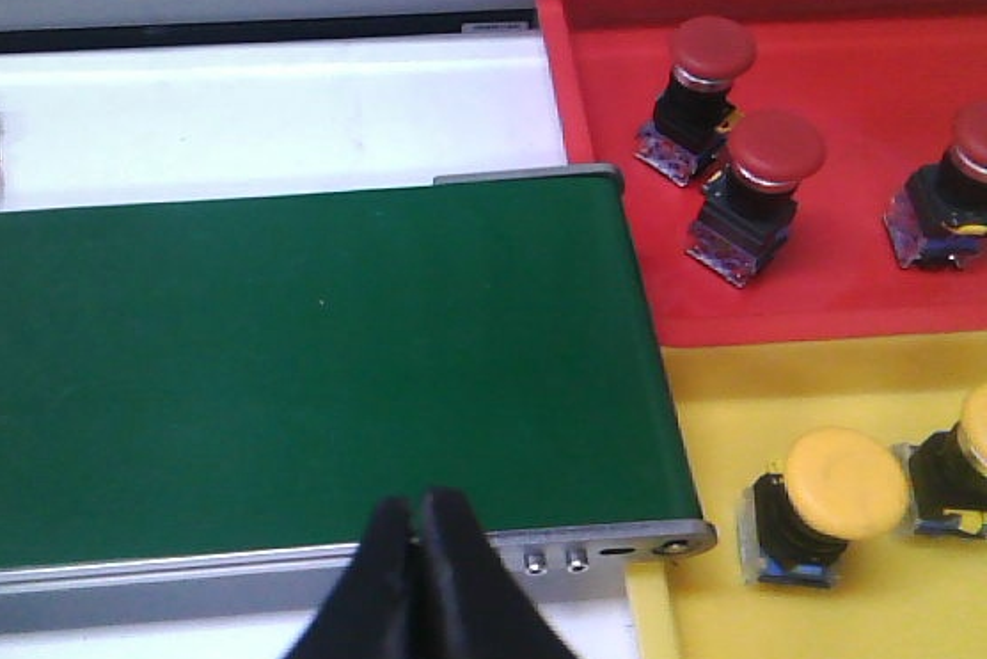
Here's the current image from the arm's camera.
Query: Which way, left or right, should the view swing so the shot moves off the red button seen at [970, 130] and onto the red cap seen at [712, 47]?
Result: left
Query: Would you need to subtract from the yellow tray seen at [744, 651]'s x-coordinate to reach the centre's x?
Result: yes
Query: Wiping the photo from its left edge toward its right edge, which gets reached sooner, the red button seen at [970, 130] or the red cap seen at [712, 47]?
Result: the red cap
